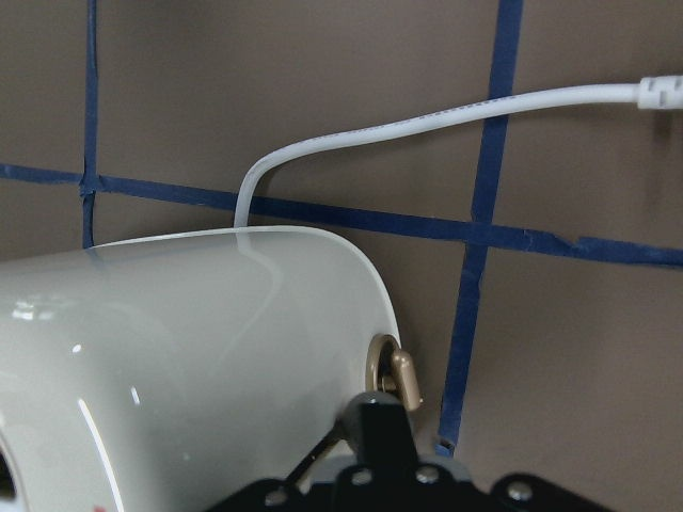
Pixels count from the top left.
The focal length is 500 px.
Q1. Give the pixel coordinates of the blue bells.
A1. Not found.

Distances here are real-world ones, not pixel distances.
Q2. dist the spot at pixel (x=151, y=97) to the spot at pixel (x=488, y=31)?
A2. 18.9 centimeters.

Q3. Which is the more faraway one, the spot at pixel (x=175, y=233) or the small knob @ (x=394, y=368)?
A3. The spot at pixel (x=175, y=233).

